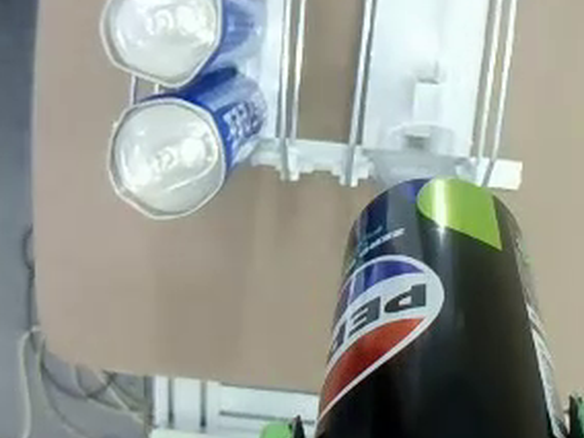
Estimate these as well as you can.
Camera distance of the spot at 138,243? (in millimeters) A rough figure will do.
471 mm
the depth at the spot at 25,235? (in millimeters) A rough figure will do.
1476 mm
Would you say the spot at 50,186 lies more than 1000 mm from where the camera is?
No
